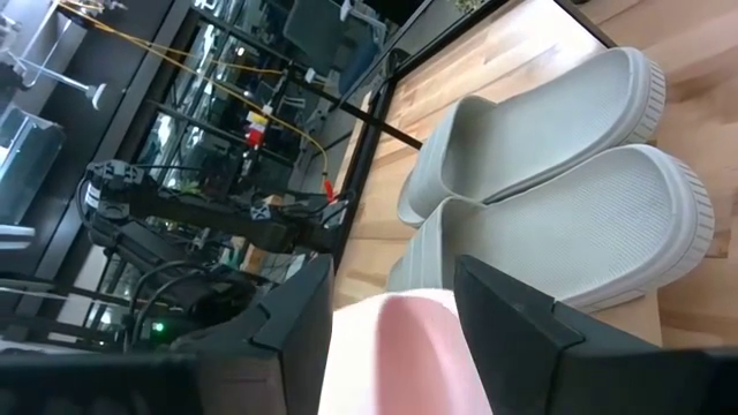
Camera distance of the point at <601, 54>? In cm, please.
24.4
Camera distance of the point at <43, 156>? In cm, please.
343.7
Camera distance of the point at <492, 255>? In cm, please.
27.1
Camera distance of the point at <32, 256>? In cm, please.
341.8
